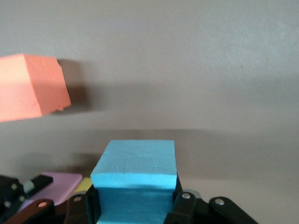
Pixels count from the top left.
- depth at the spot at pixel <92, 69>: 0.223 m
- the spot at pixel <78, 126> camera distance: 0.242 m
- nearer of the spot at pixel <219, 153> and the blue block at <135, 180>: the blue block at <135, 180>
- the spot at pixel <66, 19> z-depth: 0.213 m
- distance from camera to the spot at pixel <188, 71>: 0.212 m
- est. distance the blue block at <135, 180> to the spot at pixel <7, 81>: 0.161 m
